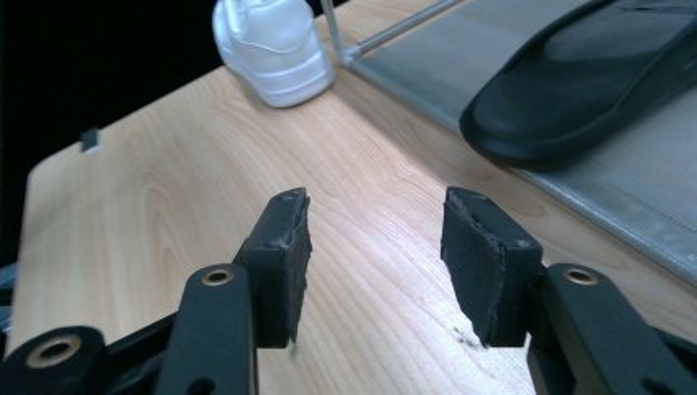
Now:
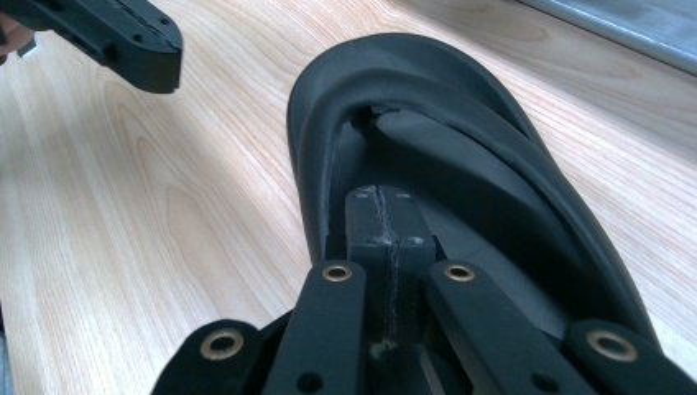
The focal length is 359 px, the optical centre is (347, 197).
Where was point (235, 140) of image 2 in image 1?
hidden
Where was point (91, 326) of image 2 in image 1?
out of view
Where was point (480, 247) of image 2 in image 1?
out of view
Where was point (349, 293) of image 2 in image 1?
on the gripper
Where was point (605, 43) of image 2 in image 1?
[597, 230]
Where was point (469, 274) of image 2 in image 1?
on the gripper
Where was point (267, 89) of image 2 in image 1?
hidden
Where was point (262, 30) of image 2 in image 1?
[292, 164]
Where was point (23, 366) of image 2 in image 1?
out of view
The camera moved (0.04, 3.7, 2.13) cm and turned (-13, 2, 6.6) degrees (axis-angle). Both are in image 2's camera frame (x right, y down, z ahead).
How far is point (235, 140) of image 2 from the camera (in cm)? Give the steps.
Match in image 1: hidden, so can't triangulate
Depth ≈ 23.0 cm
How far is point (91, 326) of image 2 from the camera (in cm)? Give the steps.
Match in image 1: out of view, so can't triangulate
Depth ≈ 19.9 cm
